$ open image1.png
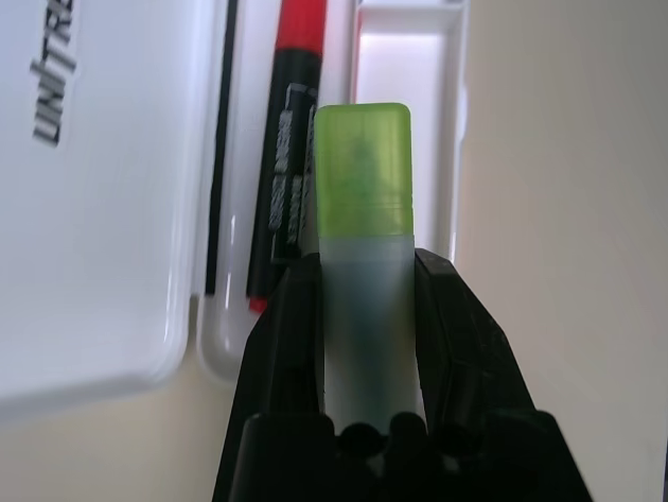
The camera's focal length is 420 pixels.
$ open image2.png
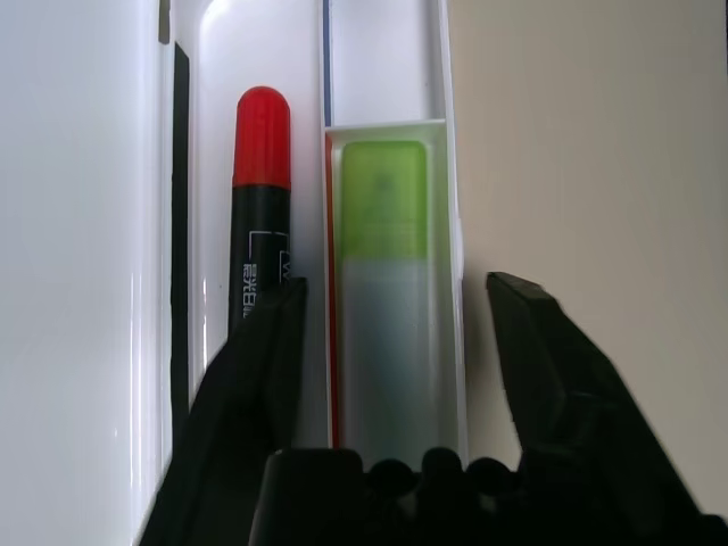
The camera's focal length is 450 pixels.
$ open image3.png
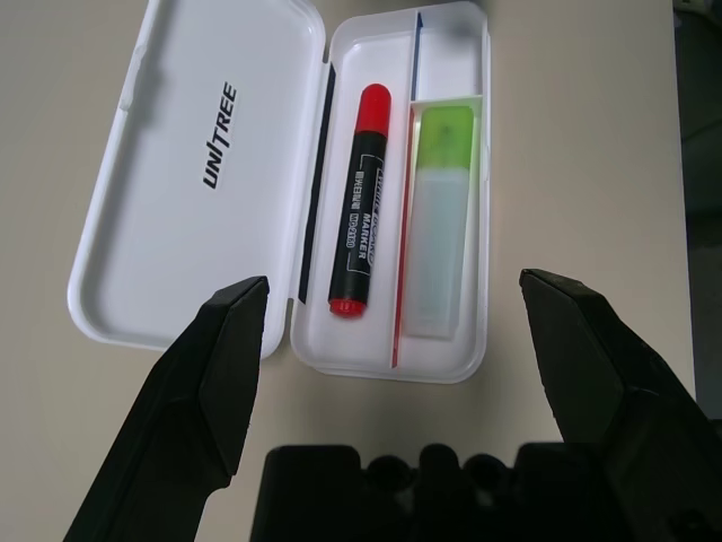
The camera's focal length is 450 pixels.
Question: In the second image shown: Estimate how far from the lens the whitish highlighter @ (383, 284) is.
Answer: roughly 129 mm

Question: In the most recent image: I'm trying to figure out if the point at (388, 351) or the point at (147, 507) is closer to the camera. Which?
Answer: the point at (147, 507)

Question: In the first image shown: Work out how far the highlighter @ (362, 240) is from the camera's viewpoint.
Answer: roughly 102 mm

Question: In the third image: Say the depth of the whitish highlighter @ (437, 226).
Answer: roughly 208 mm

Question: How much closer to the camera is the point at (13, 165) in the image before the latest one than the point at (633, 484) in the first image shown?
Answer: 30 mm

